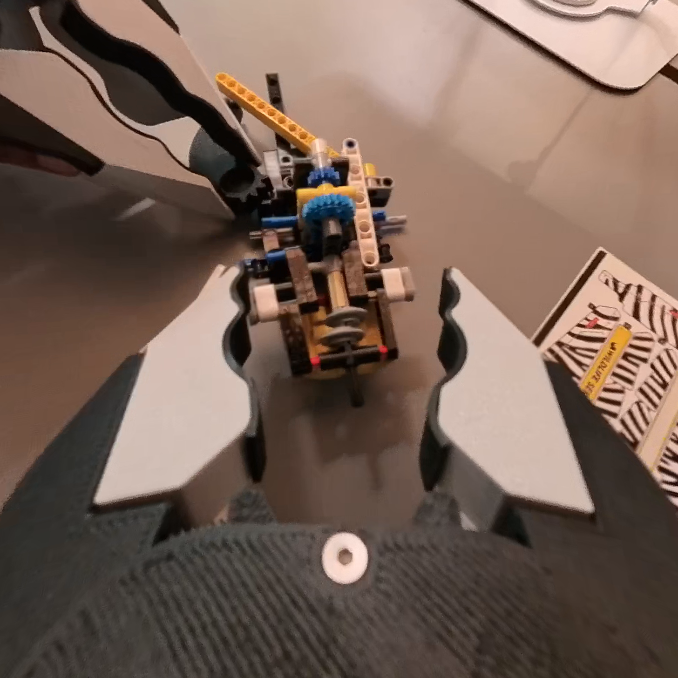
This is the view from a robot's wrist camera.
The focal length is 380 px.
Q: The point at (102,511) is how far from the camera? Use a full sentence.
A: Measured from the camera, the point at (102,511) is 6.3 cm away.
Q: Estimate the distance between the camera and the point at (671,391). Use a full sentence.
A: The point at (671,391) lies at roughly 19.3 cm from the camera.
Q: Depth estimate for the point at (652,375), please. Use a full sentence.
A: Looking through the camera, the point at (652,375) is about 19.5 cm away.
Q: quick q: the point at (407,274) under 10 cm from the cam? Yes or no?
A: No.
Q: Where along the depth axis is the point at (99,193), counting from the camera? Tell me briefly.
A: The point at (99,193) sits 20.2 cm from the camera.
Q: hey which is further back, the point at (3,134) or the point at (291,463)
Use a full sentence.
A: Measured from the camera, the farther of the point at (3,134) and the point at (291,463) is the point at (291,463).
